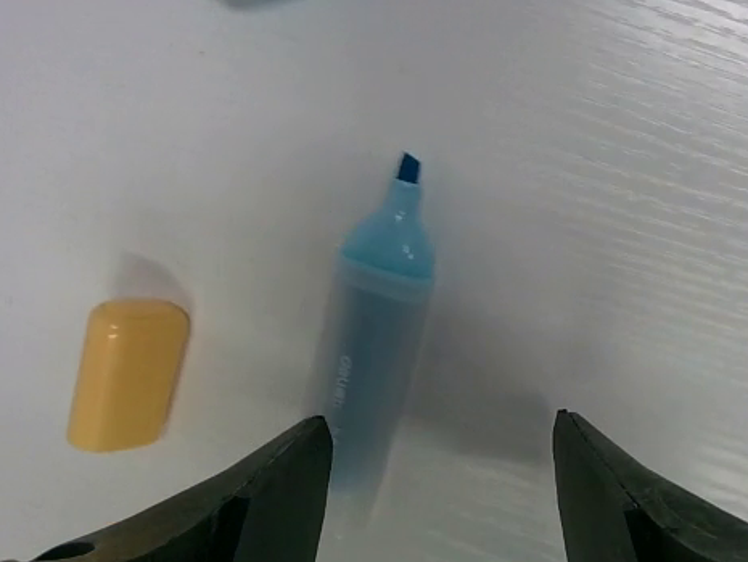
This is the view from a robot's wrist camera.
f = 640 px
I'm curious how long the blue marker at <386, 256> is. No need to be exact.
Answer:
Probably 8 centimeters.
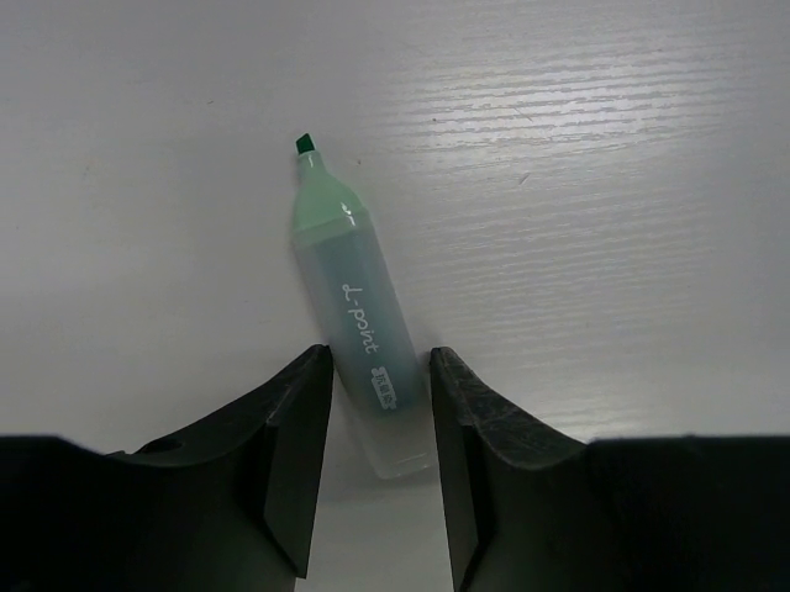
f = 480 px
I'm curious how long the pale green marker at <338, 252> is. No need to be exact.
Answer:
Probably 11 centimeters.
